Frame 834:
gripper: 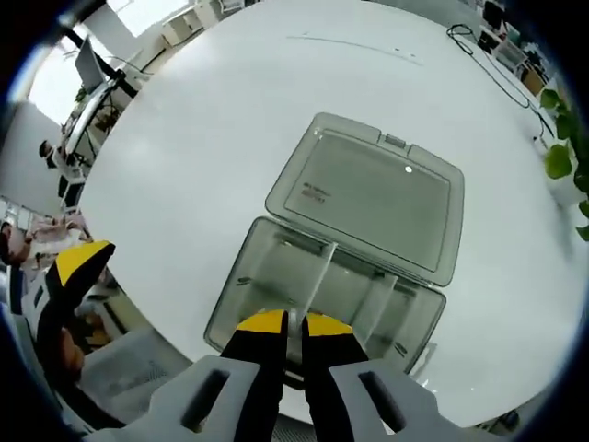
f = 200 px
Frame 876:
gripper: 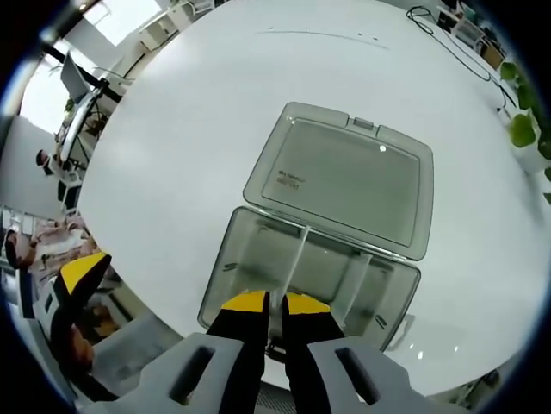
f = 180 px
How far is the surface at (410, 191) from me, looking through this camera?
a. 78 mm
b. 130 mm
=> b
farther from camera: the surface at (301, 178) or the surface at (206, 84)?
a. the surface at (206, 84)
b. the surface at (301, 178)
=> a
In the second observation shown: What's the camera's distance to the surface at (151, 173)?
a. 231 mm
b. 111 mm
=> a
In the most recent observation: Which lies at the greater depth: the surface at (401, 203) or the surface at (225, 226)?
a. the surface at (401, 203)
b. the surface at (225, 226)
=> b
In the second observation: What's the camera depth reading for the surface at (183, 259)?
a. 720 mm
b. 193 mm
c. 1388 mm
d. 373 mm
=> b
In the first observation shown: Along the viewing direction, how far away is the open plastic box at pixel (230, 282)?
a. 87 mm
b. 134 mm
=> b
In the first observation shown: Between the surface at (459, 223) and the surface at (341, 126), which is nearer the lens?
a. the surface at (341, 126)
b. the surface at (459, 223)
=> b
